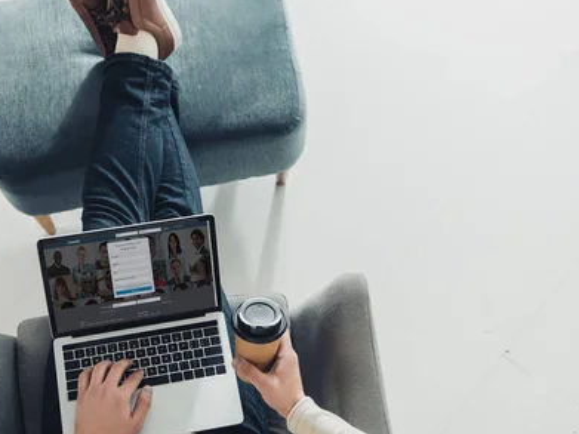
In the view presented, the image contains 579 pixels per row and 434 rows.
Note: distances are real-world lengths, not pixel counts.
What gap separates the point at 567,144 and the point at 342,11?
2.06ft

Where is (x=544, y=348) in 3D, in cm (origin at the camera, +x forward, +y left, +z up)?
(158, -53, -28)

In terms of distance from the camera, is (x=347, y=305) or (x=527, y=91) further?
(x=527, y=91)

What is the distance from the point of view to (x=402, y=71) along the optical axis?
1779 mm

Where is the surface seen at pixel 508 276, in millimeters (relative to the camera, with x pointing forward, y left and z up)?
(1628, -478, -129)

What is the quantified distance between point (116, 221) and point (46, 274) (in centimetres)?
16

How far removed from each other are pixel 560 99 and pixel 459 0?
0.35 meters

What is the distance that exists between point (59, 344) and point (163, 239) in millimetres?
234

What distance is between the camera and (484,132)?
5.70ft

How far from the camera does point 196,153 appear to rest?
53.0 inches

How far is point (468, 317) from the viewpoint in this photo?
1.60 m

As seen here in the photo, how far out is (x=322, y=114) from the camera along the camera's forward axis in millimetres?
1748

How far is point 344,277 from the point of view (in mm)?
1082

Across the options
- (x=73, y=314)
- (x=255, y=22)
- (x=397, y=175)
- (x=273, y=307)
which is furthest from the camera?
(x=397, y=175)

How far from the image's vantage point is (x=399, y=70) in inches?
70.1

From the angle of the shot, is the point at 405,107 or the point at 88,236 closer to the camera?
the point at 88,236

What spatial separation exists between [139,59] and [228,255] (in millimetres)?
523

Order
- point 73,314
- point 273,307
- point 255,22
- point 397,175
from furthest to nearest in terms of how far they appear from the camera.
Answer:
point 397,175 → point 255,22 → point 73,314 → point 273,307

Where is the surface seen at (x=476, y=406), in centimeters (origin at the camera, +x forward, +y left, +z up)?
(154, -38, -39)

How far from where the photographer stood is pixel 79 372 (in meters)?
1.12

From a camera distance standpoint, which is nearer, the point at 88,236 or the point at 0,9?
the point at 88,236

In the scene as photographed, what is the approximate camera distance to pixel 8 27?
1.38 m

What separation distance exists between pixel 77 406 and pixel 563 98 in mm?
1307
